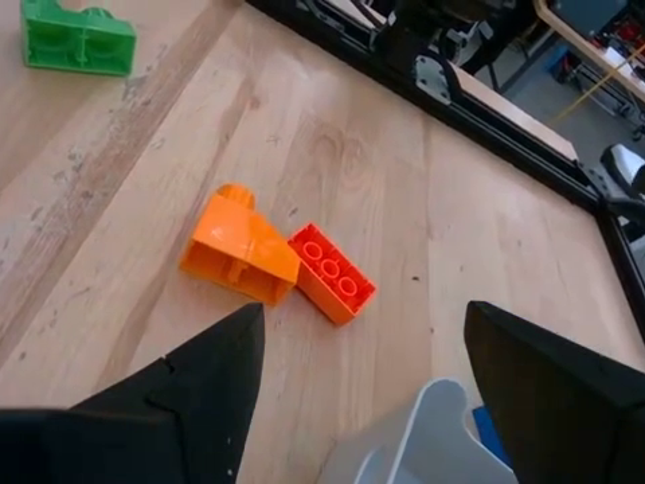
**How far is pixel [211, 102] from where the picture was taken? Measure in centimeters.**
34.4 cm

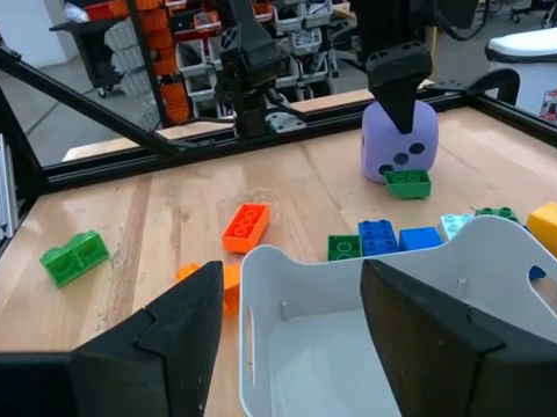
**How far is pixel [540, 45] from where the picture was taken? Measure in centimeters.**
170.0 cm

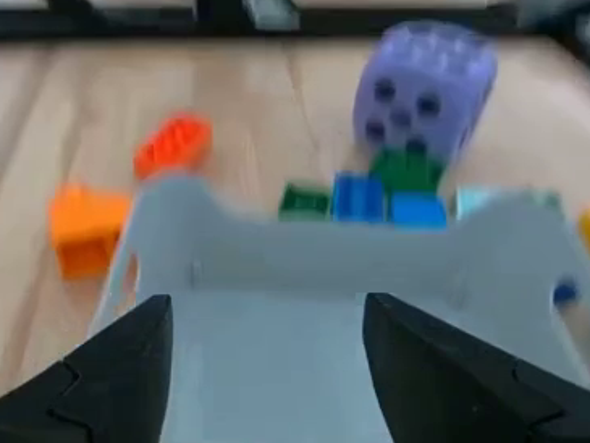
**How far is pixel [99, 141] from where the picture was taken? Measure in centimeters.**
40.1 cm

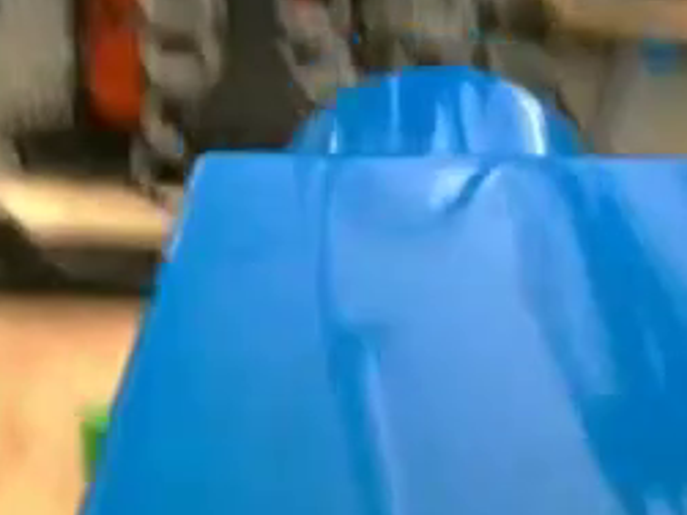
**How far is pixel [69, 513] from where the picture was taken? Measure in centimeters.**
44.5 cm

